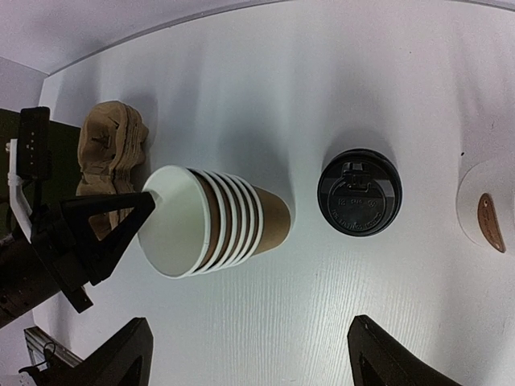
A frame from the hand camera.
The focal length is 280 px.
To widen the gap between the brown logo at (487, 213) and the top cup at (173, 221), which way in the picture should the brown logo at (487, 213) be slid, right or left?
Right
After a horizontal flip of the image, would the lids at (360, 198) sit on the left side of the top cup at (173, 221)?
Yes
Suppose someone exchanges the positions of the brown logo at (487, 213) and the lids at (360, 198); where would the brown logo at (487, 213) sit relative to the lids at (360, 198) in the photo, right or left?
Left
